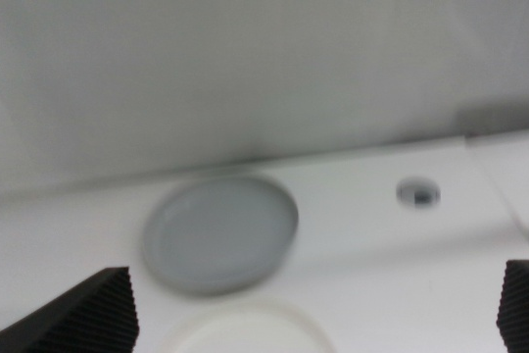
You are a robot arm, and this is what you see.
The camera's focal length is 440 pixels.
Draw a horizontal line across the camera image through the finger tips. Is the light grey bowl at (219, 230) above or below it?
Above.
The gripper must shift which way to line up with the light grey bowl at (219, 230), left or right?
Left.
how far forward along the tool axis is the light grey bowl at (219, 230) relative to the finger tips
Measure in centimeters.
Approx. 37.8 cm.
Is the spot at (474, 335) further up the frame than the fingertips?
No.
